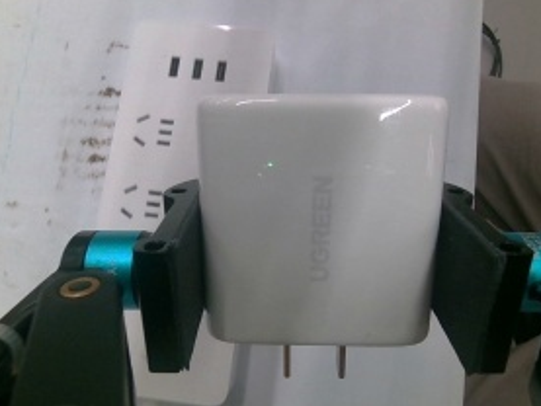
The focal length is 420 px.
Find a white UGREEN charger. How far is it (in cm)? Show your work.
Position in the image: (323, 162)
Opposite edges: (322, 96), (322, 344)
Apparent size = 344 − 96 = 248 px
Actual size ≈ 5.6 cm
Depth = focal length × actual size ÷ apparent size = 420 × 5.6 ÷ 248 = 9.5 cm
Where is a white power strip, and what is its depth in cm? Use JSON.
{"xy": [194, 63], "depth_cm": 24.6}
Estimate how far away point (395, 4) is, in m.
0.279
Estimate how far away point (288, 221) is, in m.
0.092
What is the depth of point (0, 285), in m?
0.258
